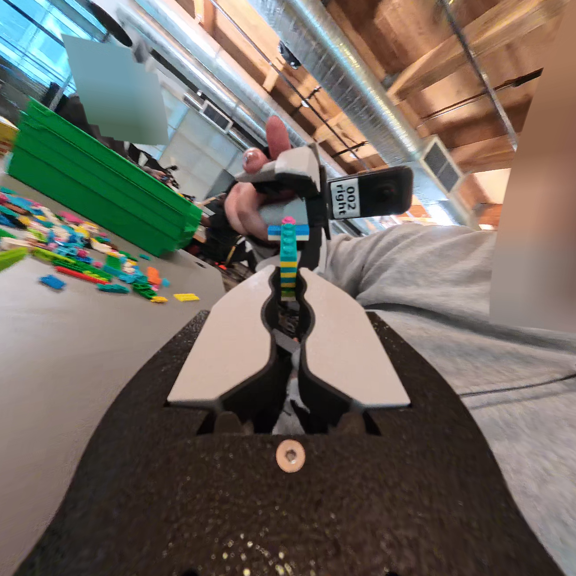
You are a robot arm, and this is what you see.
(1) Tell me the distance from the viewpoint to the spot at pixel (x=140, y=250). In inches, please. Just the number.
Solution: 18.4
(2) How far back from the spot at pixel (x=9, y=146) is the spot at pixel (x=483, y=124) along the optical axis? In inches, please. Just the number.
Solution: 90.1
(3) Distance of the spot at pixel (x=489, y=153) from the lens? In inches, please. Just the number.
Solution: 111.1
(4) How do the spot at pixel (x=380, y=419) and the spot at pixel (x=106, y=177) compare, which is closer to the camera?
Solution: spot at pixel (x=380, y=419)
(5) What's the distance to the spot at pixel (x=464, y=306) from the camera position? In inches, please. Just the number.
Solution: 9.6
(6) The spot at pixel (x=140, y=250) and the spot at pixel (x=106, y=177): distance? In inches, please. Just the number.
Solution: 5.4
(7) Give me the direct distance from the spot at pixel (x=380, y=419) to the spot at pixel (x=9, y=146). In inches, please. Just the number.
Solution: 31.2
